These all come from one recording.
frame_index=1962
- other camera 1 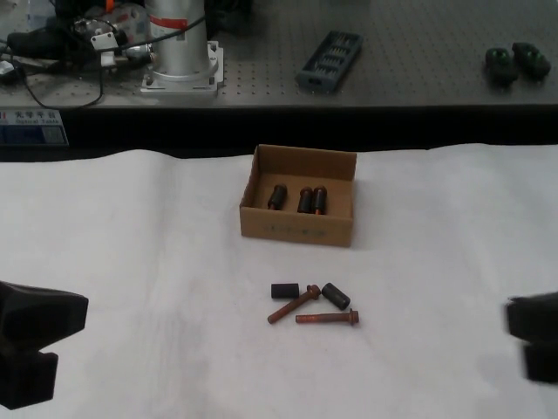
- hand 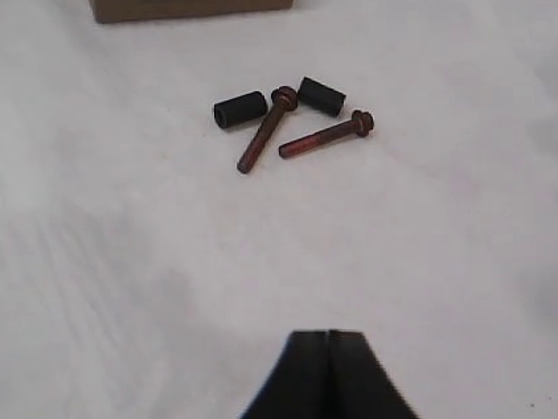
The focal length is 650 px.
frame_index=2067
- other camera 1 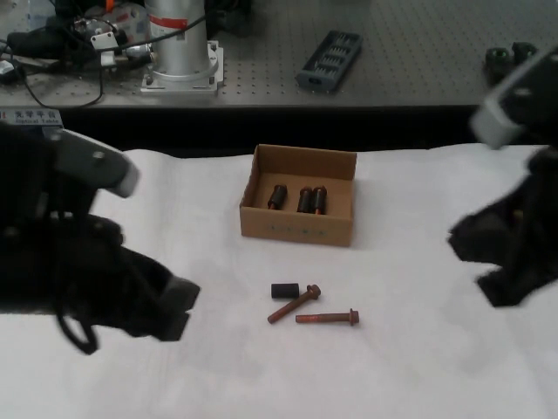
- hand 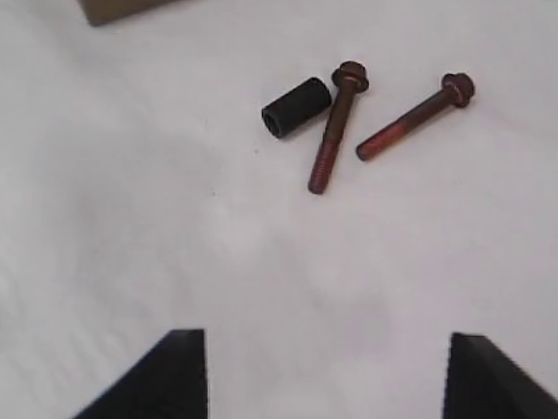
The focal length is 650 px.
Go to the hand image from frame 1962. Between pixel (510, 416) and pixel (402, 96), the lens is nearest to pixel (510, 416).
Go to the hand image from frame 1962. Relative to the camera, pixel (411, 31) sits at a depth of 51.9 cm.
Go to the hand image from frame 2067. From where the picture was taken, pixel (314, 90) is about 31.6 cm away.
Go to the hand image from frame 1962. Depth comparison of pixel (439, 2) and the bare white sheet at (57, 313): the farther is pixel (439, 2).
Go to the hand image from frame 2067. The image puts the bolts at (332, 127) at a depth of 31.3 cm.
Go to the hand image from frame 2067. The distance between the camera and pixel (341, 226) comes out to 30.4 cm.
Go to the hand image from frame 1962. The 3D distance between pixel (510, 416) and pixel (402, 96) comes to 23.7 cm.
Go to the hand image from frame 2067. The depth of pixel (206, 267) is 29.4 cm.
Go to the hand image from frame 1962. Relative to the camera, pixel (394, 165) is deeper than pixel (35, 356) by 10.4 cm.
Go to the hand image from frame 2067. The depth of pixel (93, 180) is 30.7 cm.
